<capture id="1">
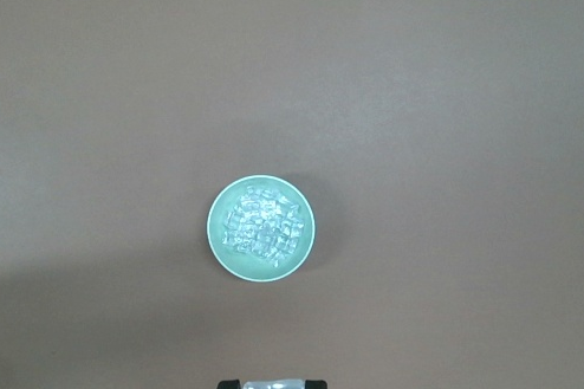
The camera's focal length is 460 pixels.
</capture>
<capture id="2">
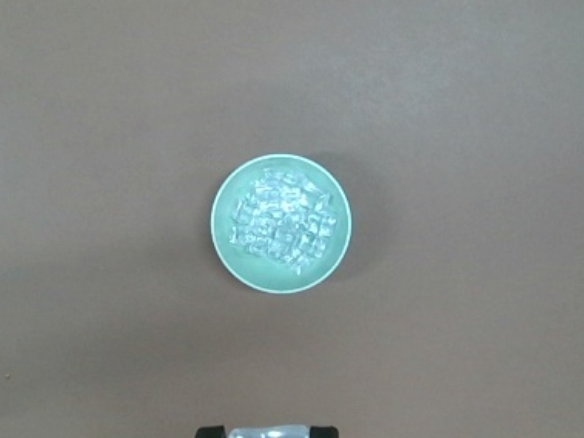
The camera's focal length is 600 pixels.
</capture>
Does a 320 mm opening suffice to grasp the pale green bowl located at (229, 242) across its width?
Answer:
yes
